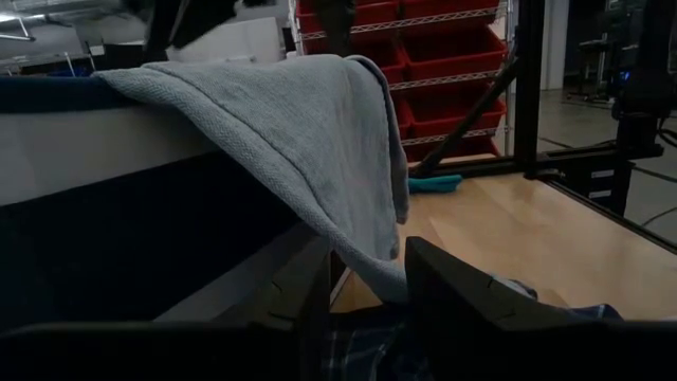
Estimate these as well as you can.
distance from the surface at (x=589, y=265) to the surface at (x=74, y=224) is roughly 49.4 centimeters
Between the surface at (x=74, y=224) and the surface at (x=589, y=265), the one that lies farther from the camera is the surface at (x=589, y=265).
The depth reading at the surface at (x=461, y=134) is 79.6 centimeters.
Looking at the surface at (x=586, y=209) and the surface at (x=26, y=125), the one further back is the surface at (x=586, y=209).
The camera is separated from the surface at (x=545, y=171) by 74.2 centimeters.
